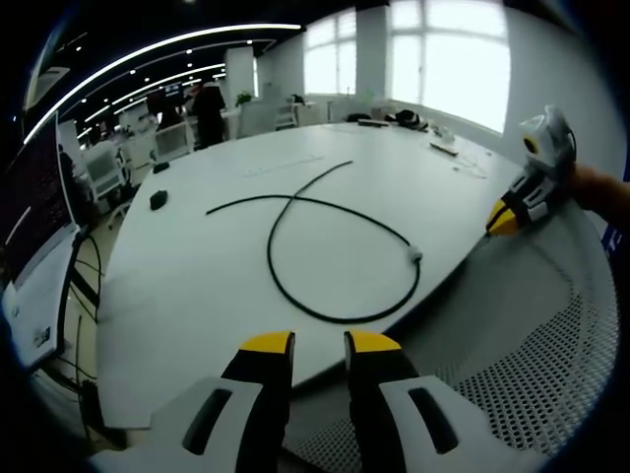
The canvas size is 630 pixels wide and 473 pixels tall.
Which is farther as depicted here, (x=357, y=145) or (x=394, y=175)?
(x=357, y=145)

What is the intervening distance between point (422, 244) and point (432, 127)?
59.08 inches

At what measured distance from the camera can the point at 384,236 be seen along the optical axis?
1.221 feet

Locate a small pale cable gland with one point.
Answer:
(414, 255)

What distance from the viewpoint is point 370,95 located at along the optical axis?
90.54 inches

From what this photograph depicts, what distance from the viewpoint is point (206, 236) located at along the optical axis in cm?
38.2

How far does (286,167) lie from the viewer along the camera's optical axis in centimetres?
63.8

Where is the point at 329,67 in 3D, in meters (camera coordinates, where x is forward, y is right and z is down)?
(2.661, 0.173, -2.888)

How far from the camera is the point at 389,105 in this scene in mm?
2215

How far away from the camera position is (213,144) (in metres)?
2.331

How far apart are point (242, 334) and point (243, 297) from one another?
0.195 ft

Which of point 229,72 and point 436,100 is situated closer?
point 436,100

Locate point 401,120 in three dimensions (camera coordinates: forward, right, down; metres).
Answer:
(1.327, 0.629, -0.897)

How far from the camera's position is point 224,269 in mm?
316

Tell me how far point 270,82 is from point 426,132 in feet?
15.171

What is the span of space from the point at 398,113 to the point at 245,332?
1705 mm

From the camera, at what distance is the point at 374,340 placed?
0.092m

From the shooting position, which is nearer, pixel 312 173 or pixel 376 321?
pixel 376 321
